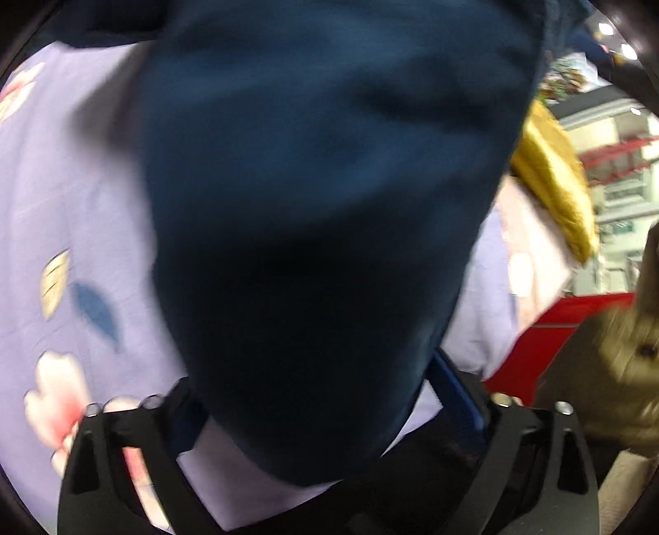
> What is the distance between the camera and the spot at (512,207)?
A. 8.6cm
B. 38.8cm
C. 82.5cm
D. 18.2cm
B
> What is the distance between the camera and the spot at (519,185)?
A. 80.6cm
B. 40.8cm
B
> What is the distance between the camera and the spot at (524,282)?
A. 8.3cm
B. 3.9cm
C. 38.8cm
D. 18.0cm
C
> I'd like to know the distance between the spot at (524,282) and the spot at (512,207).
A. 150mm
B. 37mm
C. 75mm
A
